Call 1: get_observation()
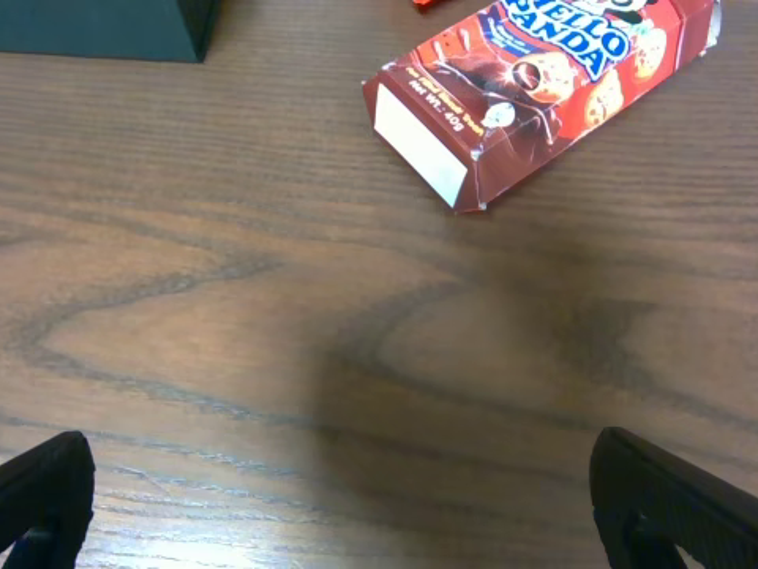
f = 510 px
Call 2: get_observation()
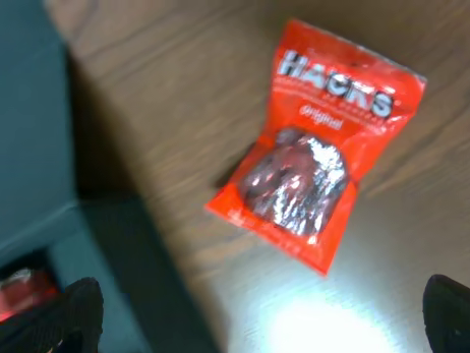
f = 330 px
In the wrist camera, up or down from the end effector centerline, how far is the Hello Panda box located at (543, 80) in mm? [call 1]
60 mm up
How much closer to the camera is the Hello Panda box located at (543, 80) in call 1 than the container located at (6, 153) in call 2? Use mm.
79 mm
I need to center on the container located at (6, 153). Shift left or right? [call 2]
left
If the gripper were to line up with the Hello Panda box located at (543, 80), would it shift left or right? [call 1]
right
